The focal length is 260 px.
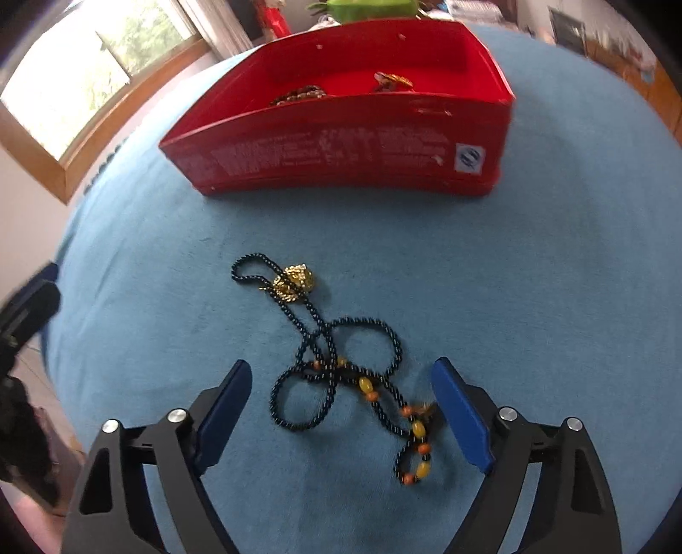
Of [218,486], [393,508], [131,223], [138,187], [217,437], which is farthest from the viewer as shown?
[138,187]

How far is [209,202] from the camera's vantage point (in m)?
0.20

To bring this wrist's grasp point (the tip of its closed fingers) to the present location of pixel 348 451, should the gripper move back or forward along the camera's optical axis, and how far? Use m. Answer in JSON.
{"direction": "back", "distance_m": 0.018}

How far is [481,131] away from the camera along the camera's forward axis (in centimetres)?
9.6

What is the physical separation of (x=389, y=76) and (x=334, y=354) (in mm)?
264

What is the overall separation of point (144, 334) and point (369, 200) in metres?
0.20

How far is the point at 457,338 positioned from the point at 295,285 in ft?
0.29

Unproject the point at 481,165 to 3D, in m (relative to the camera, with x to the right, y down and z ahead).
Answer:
(0.077, -0.068, 0.115)

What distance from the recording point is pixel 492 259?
0.12 meters

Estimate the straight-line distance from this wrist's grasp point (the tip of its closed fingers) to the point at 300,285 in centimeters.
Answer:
4.7

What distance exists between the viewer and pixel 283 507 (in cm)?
10.6

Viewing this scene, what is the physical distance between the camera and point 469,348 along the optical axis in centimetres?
11.4

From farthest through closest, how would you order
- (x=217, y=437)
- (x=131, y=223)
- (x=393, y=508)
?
(x=131, y=223)
(x=393, y=508)
(x=217, y=437)

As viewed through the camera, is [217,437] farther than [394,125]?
No

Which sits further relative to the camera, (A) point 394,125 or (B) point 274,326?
(B) point 274,326

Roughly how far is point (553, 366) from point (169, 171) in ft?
1.34

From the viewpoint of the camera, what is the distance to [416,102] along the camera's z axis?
0.307ft

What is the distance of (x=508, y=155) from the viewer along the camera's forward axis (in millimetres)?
144

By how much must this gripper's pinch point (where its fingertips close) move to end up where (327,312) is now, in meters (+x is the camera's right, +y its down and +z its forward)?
(-0.008, -0.025, 0.010)

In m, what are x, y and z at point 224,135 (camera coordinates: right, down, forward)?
(-0.074, -0.099, 0.134)

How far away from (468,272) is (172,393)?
8.05 inches

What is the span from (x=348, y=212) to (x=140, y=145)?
559 mm

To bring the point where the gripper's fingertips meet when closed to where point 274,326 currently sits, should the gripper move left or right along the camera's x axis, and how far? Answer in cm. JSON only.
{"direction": "left", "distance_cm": 3.8}

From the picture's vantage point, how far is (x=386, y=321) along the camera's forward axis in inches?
5.09

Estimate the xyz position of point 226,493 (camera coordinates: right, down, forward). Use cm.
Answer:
(-7.1, 12.6, 11.5)

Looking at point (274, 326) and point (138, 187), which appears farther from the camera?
point (138, 187)

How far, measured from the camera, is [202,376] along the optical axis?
0.476ft
